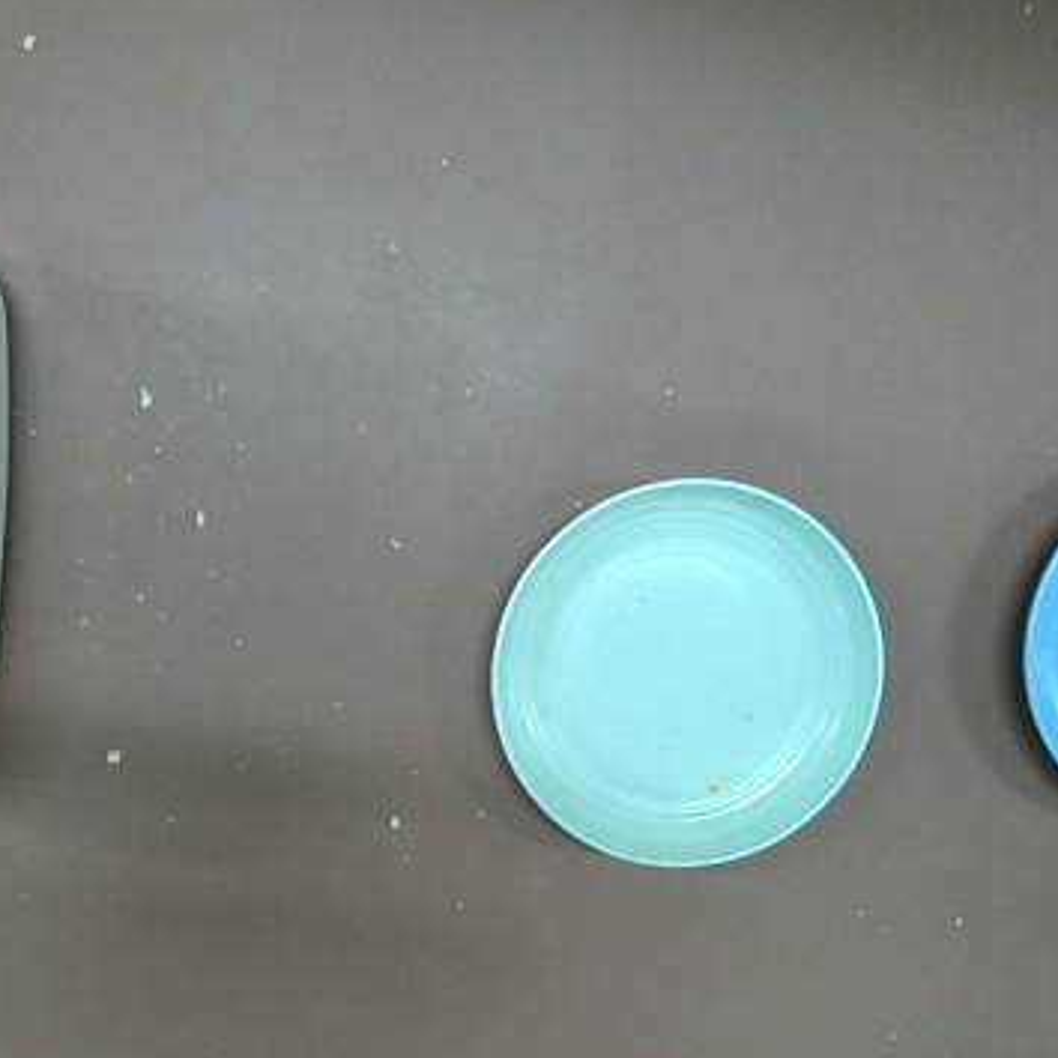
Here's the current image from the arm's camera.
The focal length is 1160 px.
Is the breadth of the plate at (688, 653) smaller than 310 millimetres? Answer: yes
